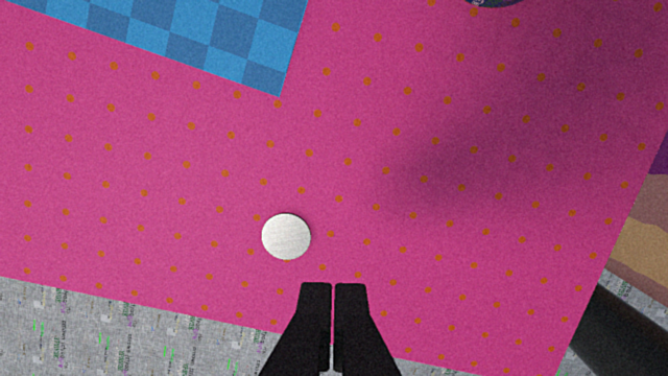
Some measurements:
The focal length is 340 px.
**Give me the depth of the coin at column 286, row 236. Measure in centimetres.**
About 16.7 cm

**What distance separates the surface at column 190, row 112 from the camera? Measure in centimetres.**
About 15.6 cm

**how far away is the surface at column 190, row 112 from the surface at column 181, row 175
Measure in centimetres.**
About 3.0 cm

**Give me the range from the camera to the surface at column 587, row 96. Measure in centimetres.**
About 15.1 cm

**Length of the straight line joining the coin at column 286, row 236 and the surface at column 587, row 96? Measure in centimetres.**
About 15.0 cm

